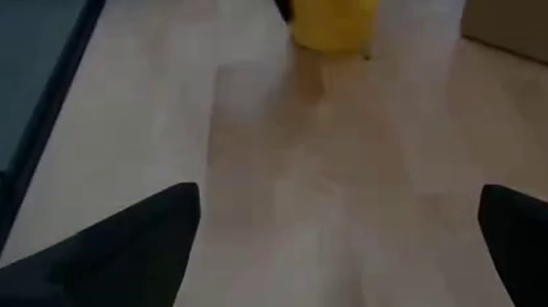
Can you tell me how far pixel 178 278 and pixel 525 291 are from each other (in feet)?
0.244

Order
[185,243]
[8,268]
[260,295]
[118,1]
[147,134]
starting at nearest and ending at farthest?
1. [8,268]
2. [185,243]
3. [260,295]
4. [147,134]
5. [118,1]

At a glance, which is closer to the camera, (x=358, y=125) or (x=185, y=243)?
(x=185, y=243)

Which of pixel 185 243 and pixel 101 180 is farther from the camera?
pixel 101 180

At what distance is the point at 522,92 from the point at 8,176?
37.7 centimetres

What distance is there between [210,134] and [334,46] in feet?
0.412

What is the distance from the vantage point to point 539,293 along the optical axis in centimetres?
8.3

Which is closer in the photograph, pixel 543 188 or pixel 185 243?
pixel 185 243

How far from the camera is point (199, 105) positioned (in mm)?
332

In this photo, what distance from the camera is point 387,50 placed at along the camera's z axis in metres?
0.363

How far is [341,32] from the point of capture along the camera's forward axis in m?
0.333

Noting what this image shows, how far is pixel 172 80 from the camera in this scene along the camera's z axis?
0.355 metres

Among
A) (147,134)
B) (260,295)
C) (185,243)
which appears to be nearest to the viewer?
(185,243)

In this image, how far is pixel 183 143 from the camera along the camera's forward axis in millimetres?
306

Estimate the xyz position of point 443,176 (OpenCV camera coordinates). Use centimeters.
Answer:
(10.9, 1.5, 26.8)

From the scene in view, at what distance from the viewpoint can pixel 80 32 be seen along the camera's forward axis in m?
0.419

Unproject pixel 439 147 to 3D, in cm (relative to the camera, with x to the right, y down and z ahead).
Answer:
(11.3, -0.4, 28.5)

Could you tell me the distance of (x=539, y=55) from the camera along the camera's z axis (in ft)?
1.066

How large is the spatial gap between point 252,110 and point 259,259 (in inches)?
4.86

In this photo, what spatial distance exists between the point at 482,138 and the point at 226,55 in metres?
0.219

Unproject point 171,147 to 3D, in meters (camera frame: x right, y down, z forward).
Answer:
(-0.072, -0.005, 0.304)

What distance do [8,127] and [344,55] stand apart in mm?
273

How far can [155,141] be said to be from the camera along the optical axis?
309 mm
